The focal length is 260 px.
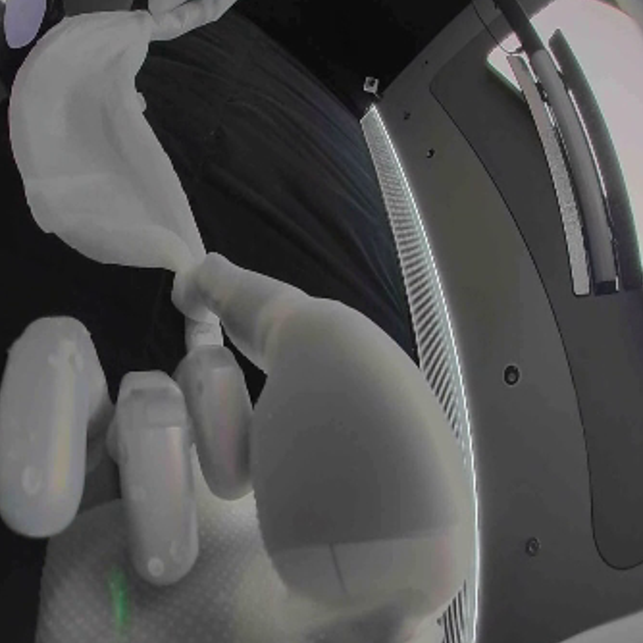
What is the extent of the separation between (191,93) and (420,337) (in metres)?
1.51

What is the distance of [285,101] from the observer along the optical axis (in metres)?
1.38

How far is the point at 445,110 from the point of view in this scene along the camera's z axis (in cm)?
169.5

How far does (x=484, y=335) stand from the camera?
4.124 feet

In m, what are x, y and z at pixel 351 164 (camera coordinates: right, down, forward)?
(0.236, -0.866, 1.713)

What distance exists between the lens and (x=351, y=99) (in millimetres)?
2231

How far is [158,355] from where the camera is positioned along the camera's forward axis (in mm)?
494

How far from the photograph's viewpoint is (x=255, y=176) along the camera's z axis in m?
0.94

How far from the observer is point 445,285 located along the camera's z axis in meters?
1.48

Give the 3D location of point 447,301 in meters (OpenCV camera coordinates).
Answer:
(0.736, -0.100, 1.452)

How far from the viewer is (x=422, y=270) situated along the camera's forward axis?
158.8cm

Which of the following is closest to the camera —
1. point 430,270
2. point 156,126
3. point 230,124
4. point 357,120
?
point 156,126

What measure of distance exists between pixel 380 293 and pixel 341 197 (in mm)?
477

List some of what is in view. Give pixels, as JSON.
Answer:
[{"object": "mask", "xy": [95, 156]}]

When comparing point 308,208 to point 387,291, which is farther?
point 387,291

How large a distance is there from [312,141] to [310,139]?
0.01m

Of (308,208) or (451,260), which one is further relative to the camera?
(451,260)

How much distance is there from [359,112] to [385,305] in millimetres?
1857
